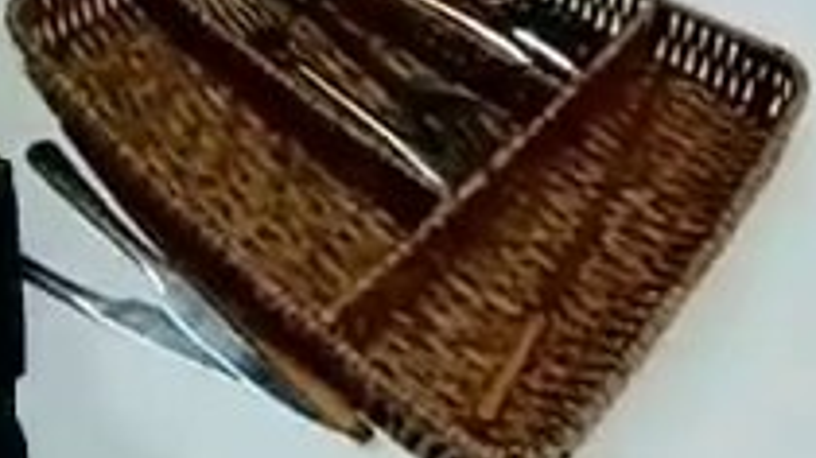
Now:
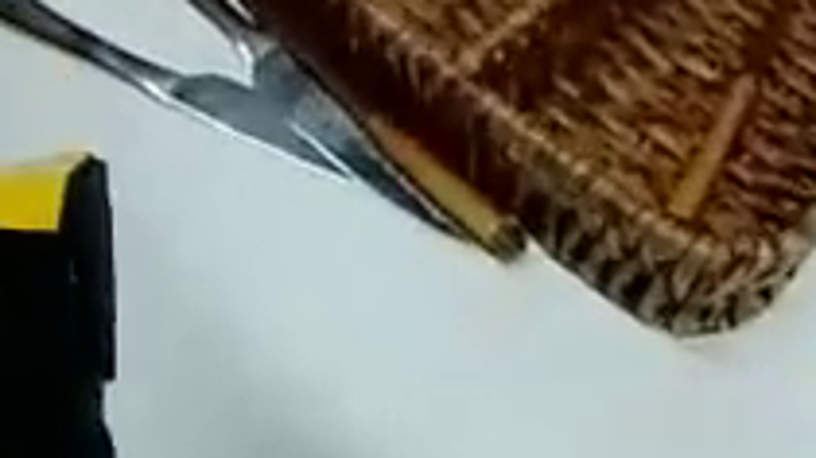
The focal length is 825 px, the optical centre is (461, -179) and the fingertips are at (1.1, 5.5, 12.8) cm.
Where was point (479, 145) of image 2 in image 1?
[337, 368]
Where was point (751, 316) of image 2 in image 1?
out of view
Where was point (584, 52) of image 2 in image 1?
[416, 291]
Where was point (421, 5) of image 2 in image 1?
[290, 249]
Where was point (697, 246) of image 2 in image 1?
[493, 443]
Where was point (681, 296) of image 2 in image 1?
out of view
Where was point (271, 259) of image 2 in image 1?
[189, 436]
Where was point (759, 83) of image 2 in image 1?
[550, 316]
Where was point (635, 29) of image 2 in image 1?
[455, 273]
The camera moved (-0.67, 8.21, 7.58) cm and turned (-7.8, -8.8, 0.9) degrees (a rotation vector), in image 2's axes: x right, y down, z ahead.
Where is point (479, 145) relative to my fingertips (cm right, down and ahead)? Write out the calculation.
Match in image 1: (337, 368)
Lens distortion: too large to triangulate
Depth ≈ 20.7 cm
Right of the camera ≈ 0.5 cm
Down from the camera ≈ 8.6 cm
Offset = (right, down, depth) − fingertips = (0.5, 8.6, 20.7) − (1.1, 5.5, 12.8) = (-0.6, 3.1, 7.9) cm
Between the fingers? no
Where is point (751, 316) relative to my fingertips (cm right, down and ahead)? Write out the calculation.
Match in image 1: out of view, so can't triangulate
Depth ≈ 18.2 cm
Right of the camera ≈ 7.8 cm
Down from the camera ≈ 13.3 cm
Offset = (right, down, depth) − fingertips = (7.8, 13.3, 18.2) − (1.1, 5.5, 12.8) = (6.7, 7.8, 5.4) cm
Between the fingers? no
